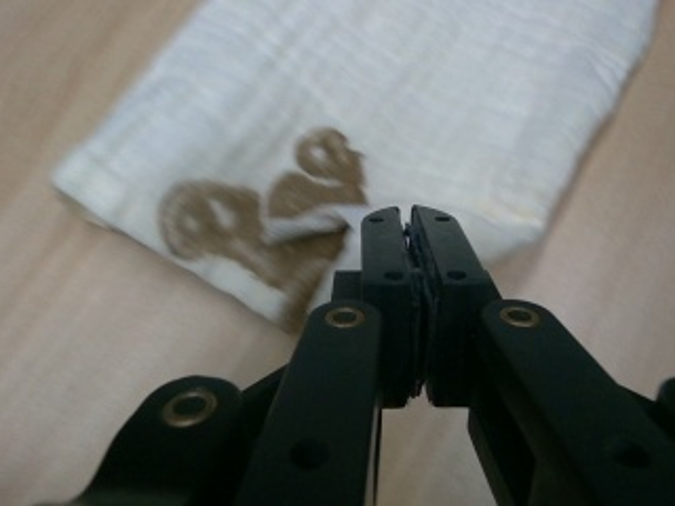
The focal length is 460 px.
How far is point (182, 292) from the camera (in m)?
0.144
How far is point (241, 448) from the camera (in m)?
0.057
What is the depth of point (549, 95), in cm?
17.3
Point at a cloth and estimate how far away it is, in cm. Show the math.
Location: (313, 112)
Endpoints: (62, 164), (574, 164)
Apparent size = 574 − 62 = 512 px
Actual size ≈ 17.8 cm
Depth = focal length × actual size ÷ apparent size = 460 × 17.8 ÷ 512 = 16.0 cm
